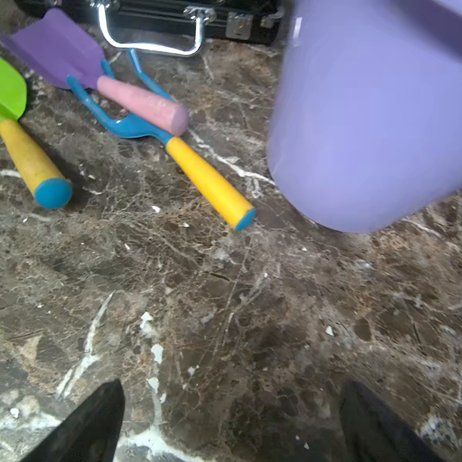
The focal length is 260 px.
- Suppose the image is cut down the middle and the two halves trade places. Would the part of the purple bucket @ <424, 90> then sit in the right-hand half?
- no
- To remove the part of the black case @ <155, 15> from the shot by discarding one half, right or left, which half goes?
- left
